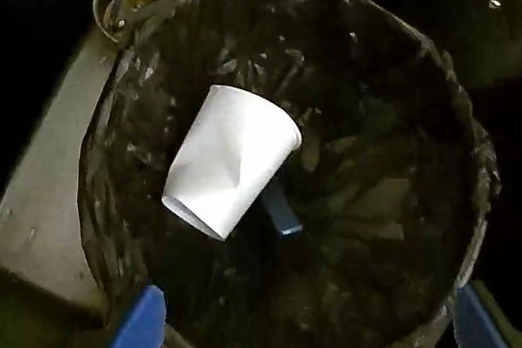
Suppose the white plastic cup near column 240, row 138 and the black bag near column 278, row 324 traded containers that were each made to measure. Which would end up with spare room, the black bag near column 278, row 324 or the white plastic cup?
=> The white plastic cup
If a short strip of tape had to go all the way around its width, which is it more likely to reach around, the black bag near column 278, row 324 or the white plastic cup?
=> The white plastic cup
